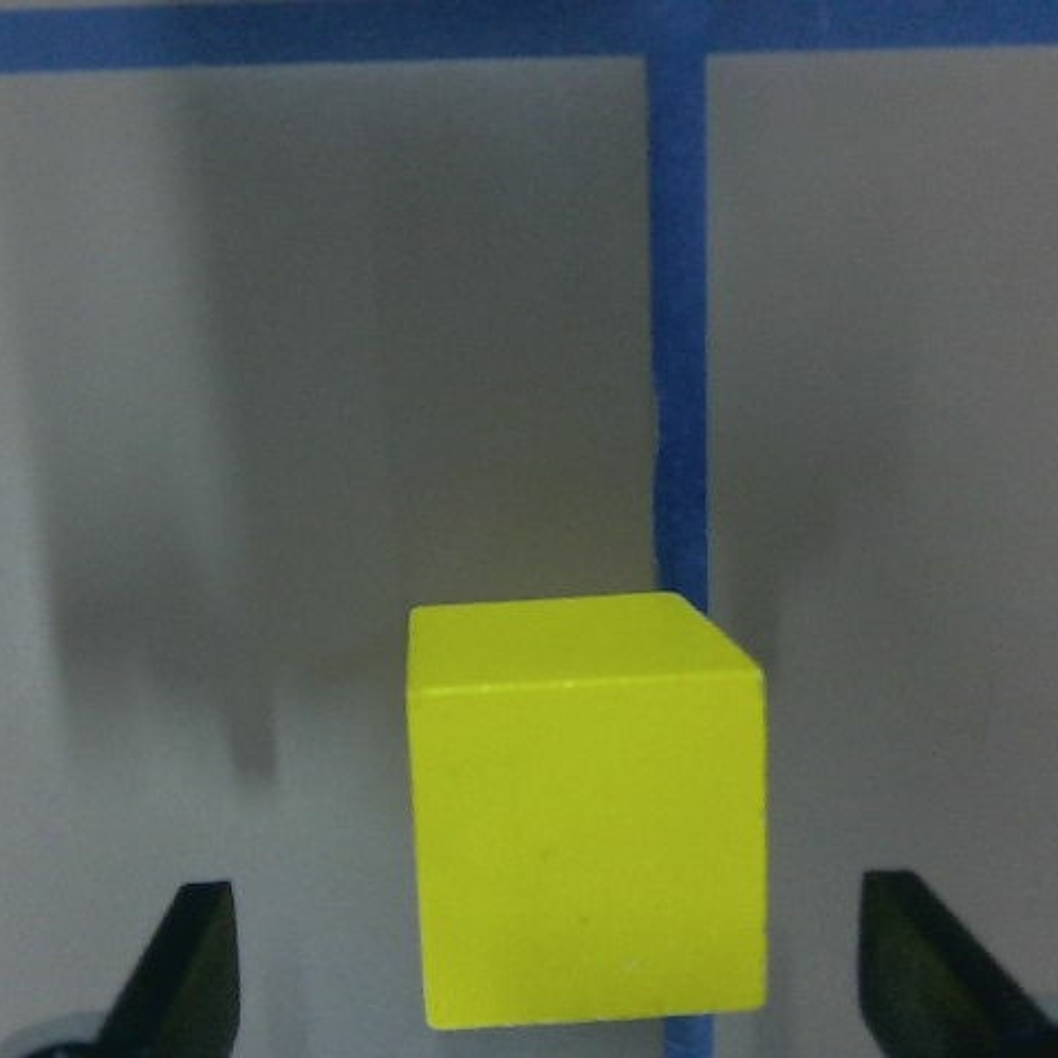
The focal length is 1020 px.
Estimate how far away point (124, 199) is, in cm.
17.4
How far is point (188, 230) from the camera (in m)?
0.175
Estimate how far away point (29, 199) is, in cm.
17.3
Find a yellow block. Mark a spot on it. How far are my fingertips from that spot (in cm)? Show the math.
Where the fingertips would meet: pixel (541, 899), depth ≈ 16.0 cm
Yellow block: pixel (591, 816), depth ≈ 14.3 cm
Forward = object depth - fingertip depth = 14.3 - 16.0 = -1.7 cm
Right of the fingertips ≈ 0.6 cm
Down from the fingertips ≈ -1.8 cm
Straight-line distance = √(forward² + right² + down²) = √((-1.7)² + 0.6² + (-1.8)²) = 2.5 cm
